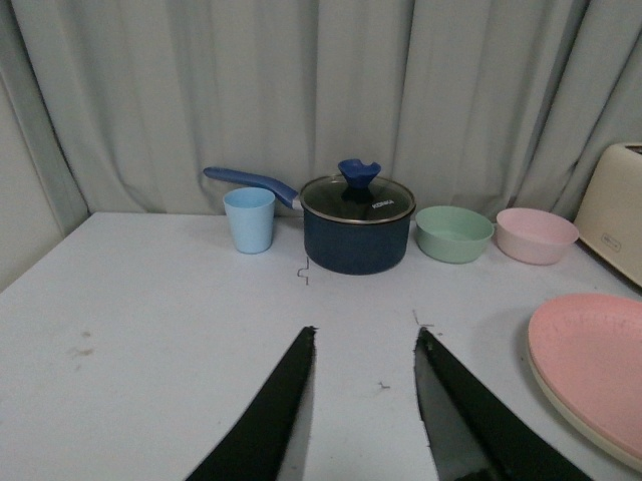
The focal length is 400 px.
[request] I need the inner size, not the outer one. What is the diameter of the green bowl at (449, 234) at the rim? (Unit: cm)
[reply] About 10.6cm.
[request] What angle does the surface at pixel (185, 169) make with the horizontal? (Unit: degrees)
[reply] About 78 degrees.
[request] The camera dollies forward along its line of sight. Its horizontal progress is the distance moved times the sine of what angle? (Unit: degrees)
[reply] About 60 degrees.
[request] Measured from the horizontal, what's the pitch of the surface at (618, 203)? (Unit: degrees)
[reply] About 89 degrees.
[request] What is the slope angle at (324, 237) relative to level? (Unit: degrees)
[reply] About 83 degrees.
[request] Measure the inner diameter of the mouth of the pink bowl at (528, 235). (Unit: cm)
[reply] About 10.6cm.
